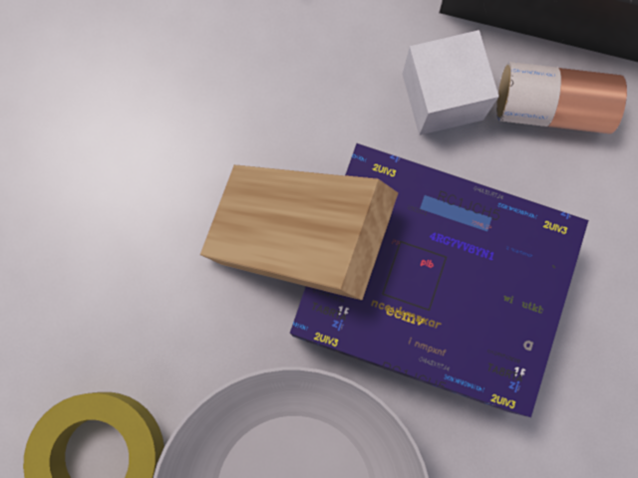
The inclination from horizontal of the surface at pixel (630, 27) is 90 degrees.
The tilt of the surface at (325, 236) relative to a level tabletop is 41 degrees.
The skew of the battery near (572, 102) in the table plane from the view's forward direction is 82 degrees.
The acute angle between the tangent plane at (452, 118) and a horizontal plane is 90 degrees.
